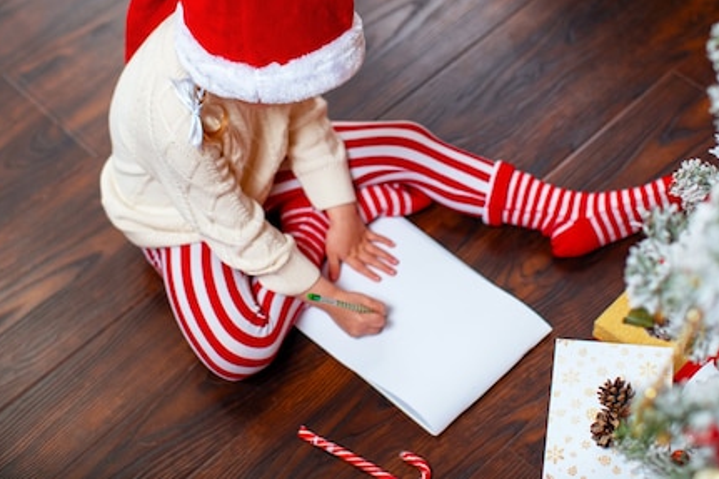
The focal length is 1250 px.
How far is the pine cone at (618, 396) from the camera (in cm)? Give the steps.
Edges: (598, 387), (631, 401)
True size ≈ 3.5 cm
Size in pixels = sqrt((631 - 598)^2 + (401 - 387)^2) = 36 px
Distance from the camera = focal length * true size / size in pixels = 1250 * 3.5 / 36 = 121.5 cm
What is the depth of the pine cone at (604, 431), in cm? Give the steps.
Edges: (604, 411), (604, 447)
True size ≈ 3.6 cm
Size in pixels = 447 - 411 = 36 px
Distance from the camera = focal length * true size / size in pixels = 1250 * 3.6 / 36 = 125.0 cm
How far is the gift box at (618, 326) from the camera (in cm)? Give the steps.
Edges: (621, 294), (666, 346)
True size ≈ 7.3 cm
Size in pixels = sqrt((666 - 621)^2 + (346 - 294)^2) = 69 px
Distance from the camera = focal length * true size / size in pixels = 1250 * 7.3 / 69 = 132.2 cm
